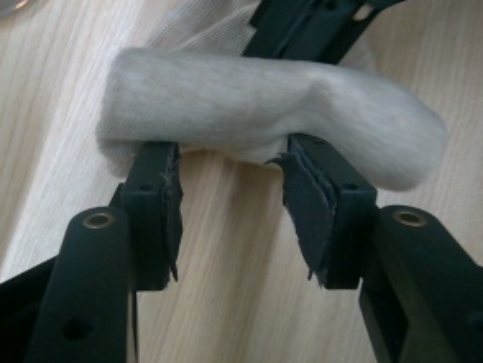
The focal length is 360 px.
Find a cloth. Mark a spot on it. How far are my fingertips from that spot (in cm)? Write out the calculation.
Where the fingertips would meet: pixel (239, 191), depth ~ 11.4 cm
Cloth: pixel (204, 97), depth ~ 7.8 cm
Ahead = object depth - fingertip depth = 7.8 - 11.4 = -3.6 cm
Right of the fingertips ~ -1.1 cm
Down from the fingertips ~ -2.3 cm
Total distance = sqrt(ahead**2 + right**2 + down**2) = sqrt((-3.6)**2 + (-1.1)**2 + (-2.3)**2) = 4.4 cm
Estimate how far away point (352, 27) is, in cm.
8.8
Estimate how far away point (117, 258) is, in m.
0.061
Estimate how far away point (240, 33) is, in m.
0.119
